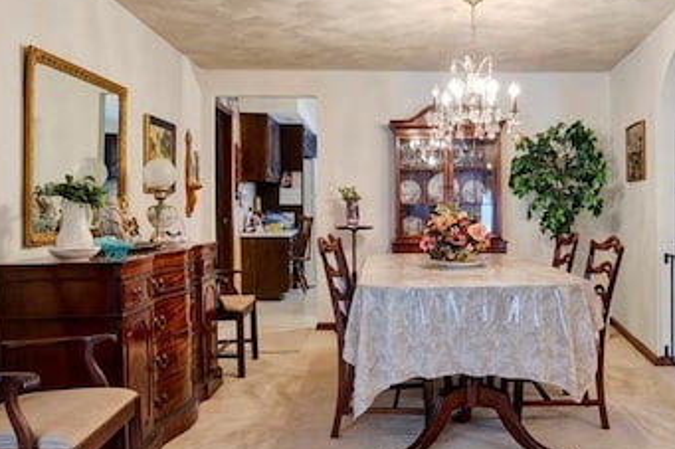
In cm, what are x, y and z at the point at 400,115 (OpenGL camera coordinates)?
(61, 103, -597)

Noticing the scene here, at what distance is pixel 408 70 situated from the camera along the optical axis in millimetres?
5886

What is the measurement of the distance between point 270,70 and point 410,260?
2610 mm

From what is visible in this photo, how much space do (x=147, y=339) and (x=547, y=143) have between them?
3810 mm

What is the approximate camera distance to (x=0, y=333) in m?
2.74

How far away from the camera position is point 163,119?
196 inches

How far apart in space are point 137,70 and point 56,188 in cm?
186

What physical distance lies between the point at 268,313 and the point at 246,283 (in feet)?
3.15

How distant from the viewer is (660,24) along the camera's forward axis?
13.6 ft

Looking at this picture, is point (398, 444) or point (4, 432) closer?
point (4, 432)

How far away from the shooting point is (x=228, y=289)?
566cm

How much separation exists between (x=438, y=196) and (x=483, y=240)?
221 centimetres

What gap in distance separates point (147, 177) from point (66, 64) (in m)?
0.74

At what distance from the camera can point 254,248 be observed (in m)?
7.85

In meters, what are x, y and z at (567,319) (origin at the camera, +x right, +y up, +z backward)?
(1.07, -0.44, -2.88)

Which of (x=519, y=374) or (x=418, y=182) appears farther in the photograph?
(x=418, y=182)

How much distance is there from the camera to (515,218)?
19.4 feet

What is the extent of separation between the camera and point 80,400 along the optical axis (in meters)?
2.39

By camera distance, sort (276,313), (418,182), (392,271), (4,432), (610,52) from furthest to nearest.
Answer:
1. (276,313)
2. (418,182)
3. (610,52)
4. (392,271)
5. (4,432)

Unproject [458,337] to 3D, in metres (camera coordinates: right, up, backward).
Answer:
(0.57, -0.52, -2.95)

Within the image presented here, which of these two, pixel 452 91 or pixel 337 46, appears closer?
pixel 452 91

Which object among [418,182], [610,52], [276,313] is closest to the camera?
[610,52]

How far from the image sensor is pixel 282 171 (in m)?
9.36
